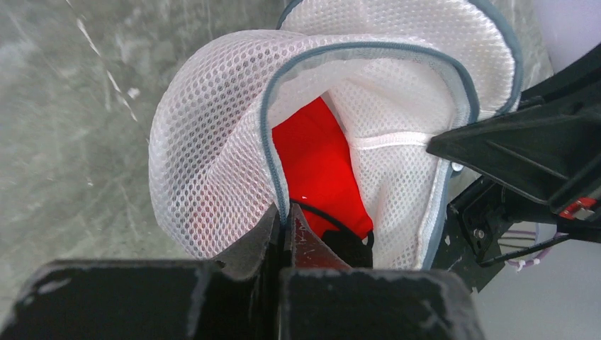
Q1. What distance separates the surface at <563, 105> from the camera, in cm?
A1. roughly 16.3 cm

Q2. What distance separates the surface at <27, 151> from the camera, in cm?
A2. roughly 20.9 cm

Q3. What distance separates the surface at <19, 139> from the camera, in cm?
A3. roughly 20.8 cm

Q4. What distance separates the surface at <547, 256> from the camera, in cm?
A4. roughly 47.0 cm

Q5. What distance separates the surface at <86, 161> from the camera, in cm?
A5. roughly 22.4 cm

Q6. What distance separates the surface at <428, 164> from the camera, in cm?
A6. roughly 22.4 cm

